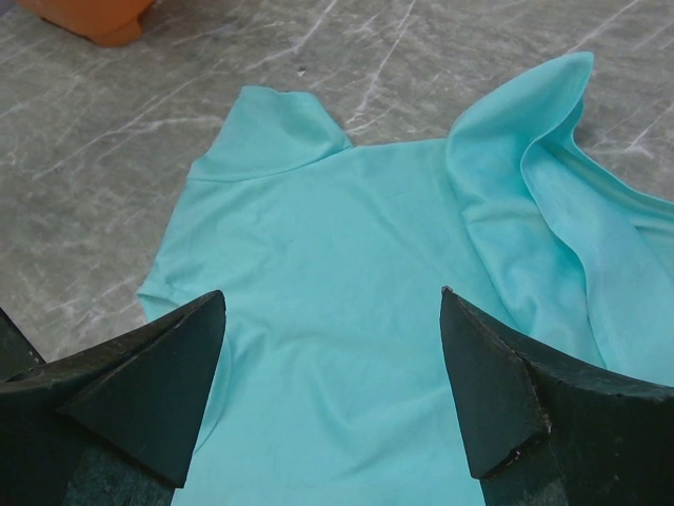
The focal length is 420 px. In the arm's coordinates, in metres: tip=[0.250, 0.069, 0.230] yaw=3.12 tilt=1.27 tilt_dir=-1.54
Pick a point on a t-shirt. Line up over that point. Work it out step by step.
T-shirt: pixel (331, 241)
Where the gripper would land: (385, 370)
Offset right in the picture ≈ -0.049 m
Offset up in the picture ≈ 0.121 m
Picture right, in the arm's axes = (cos(yaw), sin(yaw)) = (cos(3.12), sin(3.12)) = (-1.000, 0.022)
Picture up, in the arm's axes = (-sin(yaw), cos(yaw)) = (-0.022, -1.000)
Move = offset right × picture right + offset up × picture up = -0.049 × (-1.000, 0.022) + 0.121 × (-0.022, -1.000) = (0.046, -0.122) m
New position = tip + move = (0.250, 0.069) + (0.046, -0.122) = (0.296, -0.053) m
Distance to move = √(0.046² + (-0.122)²) = 0.130 m
Lined up to begin with (within 0.02 m)? 0.130 ≥ 0.02, so no
